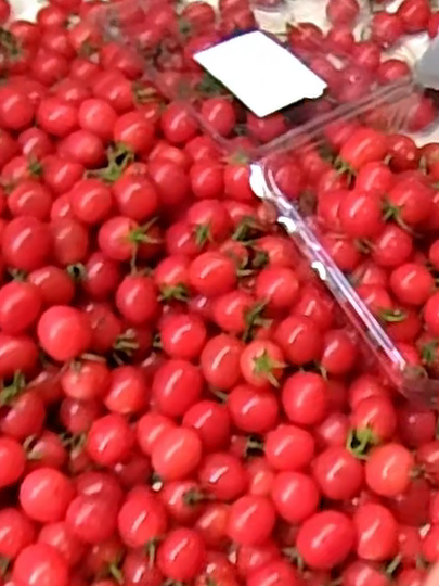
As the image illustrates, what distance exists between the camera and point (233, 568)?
1.602ft

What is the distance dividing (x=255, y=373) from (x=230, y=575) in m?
0.111

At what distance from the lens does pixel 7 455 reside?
1.571ft

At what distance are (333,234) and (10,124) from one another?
0.816 feet

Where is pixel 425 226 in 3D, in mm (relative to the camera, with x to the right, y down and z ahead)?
(127, -41, 510)

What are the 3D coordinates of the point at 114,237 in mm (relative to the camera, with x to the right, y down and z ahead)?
(-63, -34, 513)

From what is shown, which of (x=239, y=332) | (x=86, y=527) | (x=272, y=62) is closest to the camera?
(x=86, y=527)

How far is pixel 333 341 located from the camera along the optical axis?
1.716 feet

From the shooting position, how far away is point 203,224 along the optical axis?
20.15 inches

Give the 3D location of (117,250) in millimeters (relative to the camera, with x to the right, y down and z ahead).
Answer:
(-61, -26, 517)

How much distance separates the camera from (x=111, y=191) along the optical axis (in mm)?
514

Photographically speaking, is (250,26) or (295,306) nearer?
(295,306)

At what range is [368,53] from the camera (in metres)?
0.642

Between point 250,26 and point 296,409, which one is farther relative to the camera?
point 250,26

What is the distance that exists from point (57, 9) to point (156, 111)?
168 mm

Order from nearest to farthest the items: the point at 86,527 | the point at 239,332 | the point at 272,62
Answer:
the point at 86,527
the point at 239,332
the point at 272,62

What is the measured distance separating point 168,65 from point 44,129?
12.0 cm

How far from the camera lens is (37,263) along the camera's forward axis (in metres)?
0.504

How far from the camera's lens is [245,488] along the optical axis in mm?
491

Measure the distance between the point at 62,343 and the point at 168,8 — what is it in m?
0.318

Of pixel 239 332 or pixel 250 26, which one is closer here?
pixel 239 332

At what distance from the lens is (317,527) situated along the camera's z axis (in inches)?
18.46

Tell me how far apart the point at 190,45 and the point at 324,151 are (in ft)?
0.490
